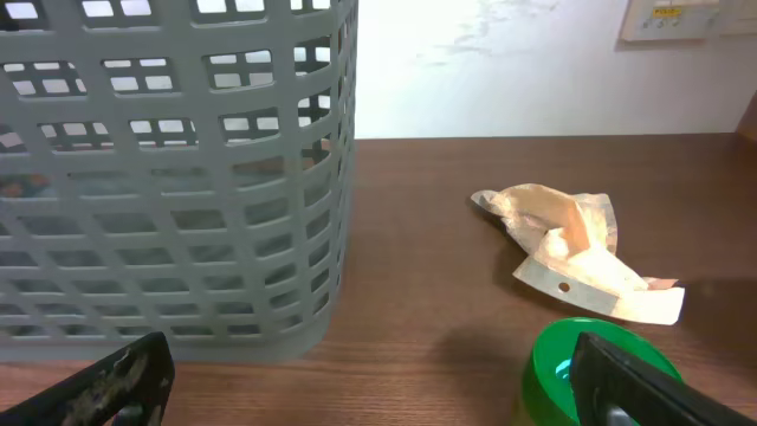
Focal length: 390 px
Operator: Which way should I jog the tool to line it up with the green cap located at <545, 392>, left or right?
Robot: Right
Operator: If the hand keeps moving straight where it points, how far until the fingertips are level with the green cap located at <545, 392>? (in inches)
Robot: 1.9 inches
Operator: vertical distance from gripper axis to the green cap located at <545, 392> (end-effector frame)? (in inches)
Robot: 2.8 inches down
